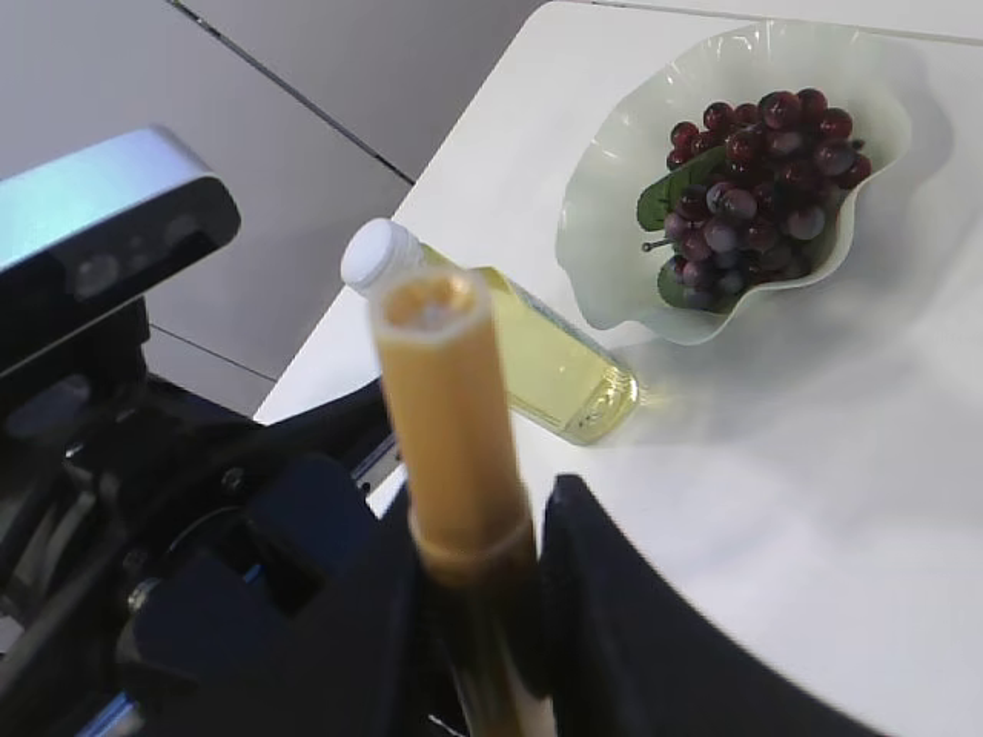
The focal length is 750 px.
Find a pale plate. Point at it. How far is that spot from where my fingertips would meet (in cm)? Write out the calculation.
Where the fingertips would meet: at (487, 497), depth ≈ 12.1 cm
Pale plate: at (762, 57), depth ≈ 48.7 cm
Forward = object depth - fingertip depth = 48.7 - 12.1 = 36.6 cm
Right of the fingertips ≈ 17.3 cm
Down from the fingertips ≈ -20.7 cm
Distance = sqrt(forward^2 + right^2 + down^2) = sqrt(36.6^2 + 17.3^2 + (-20.7)^2) = 45.5 cm
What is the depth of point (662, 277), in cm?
48.7
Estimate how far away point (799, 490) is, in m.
0.394
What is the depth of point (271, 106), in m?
1.239
